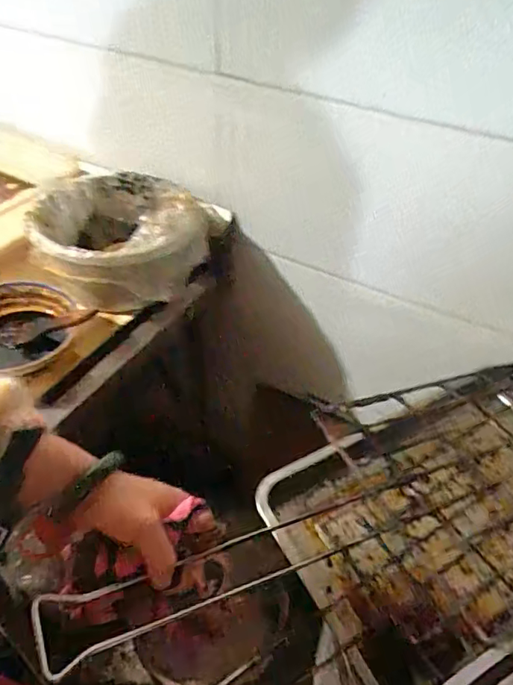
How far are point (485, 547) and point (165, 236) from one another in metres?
0.652

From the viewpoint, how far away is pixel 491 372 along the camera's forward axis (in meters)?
0.838

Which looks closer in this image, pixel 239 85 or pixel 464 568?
pixel 464 568

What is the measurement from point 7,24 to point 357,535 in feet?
3.693

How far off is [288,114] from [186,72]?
0.761 feet

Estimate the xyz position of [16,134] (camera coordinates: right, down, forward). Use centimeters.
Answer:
(-49.3, -42.6, 106.7)

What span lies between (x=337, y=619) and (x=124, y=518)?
0.311m

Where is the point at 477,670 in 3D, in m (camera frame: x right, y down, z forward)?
(0.204, 0.303, 0.481)

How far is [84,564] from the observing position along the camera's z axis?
17.41 inches

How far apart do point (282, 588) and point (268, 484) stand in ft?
0.430

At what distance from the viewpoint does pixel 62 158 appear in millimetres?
1059

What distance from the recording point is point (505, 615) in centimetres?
65.6

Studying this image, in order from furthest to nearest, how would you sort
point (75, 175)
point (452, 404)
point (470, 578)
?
point (75, 175), point (452, 404), point (470, 578)

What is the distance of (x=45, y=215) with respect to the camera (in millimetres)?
913

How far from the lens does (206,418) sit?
3.311ft

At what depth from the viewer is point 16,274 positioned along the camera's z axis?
3.179 feet

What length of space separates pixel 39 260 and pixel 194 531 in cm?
66.9

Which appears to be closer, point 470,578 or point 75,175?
point 470,578

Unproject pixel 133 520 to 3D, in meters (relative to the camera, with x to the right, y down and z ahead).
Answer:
(-0.097, 0.140, 0.410)

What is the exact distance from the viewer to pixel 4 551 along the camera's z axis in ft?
1.435

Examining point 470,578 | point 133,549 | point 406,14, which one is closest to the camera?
point 133,549

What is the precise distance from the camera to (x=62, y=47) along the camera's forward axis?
1018 mm

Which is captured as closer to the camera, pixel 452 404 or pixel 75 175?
pixel 452 404
